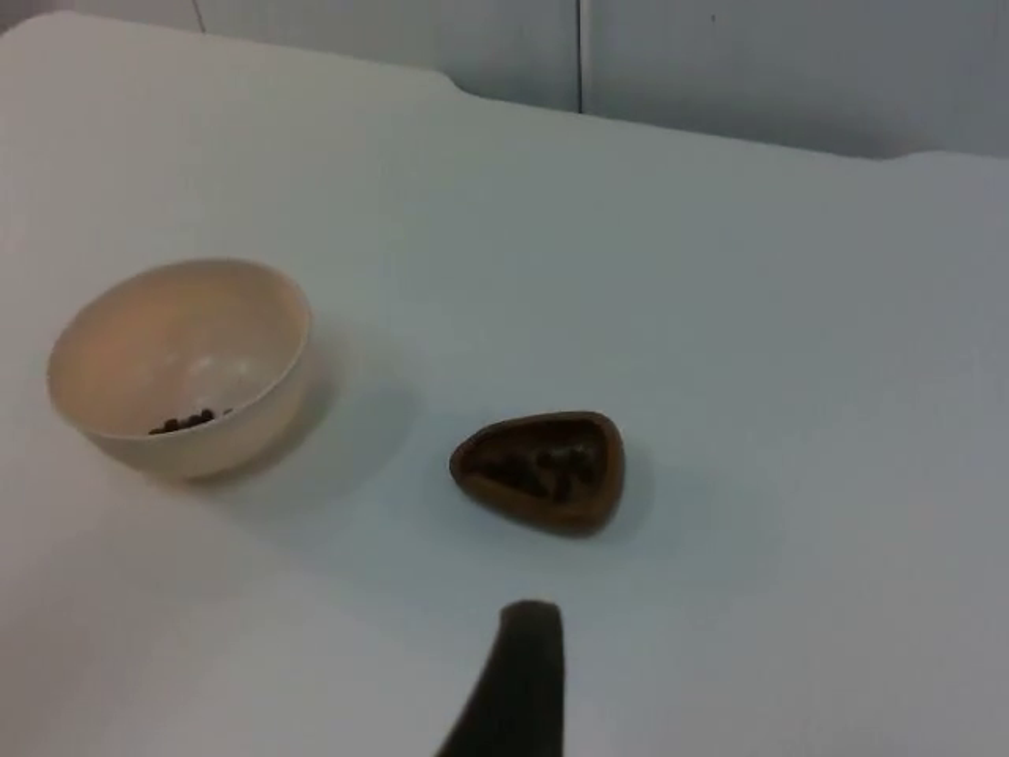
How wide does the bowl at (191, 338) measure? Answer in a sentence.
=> Edge to edge, the bowl at (191, 338) spans 14.1 cm.
